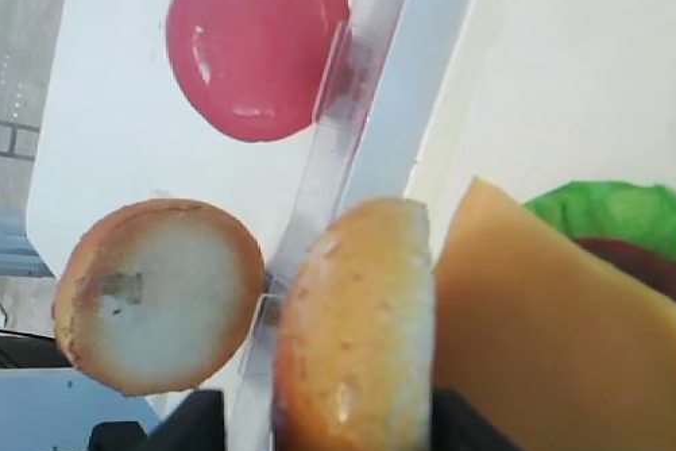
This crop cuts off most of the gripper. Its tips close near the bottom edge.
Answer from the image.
Question for the scene: gripper goes 2.1 inches ahead in its facing direction — is the cheese located at (606, 381) still beyond it?
Answer:
nope
Relative to my gripper, is the red slice located at (248, 53) on the left or the right?
Answer:
I'm going with left.
How far past the fingertips, in the pointing direction, is the red slice located at (248, 53) in inches?
Answer:
6.9 inches more.
Does the cheese located at (606, 381) lie left or right of the jaws?
Answer:
I'd say right.
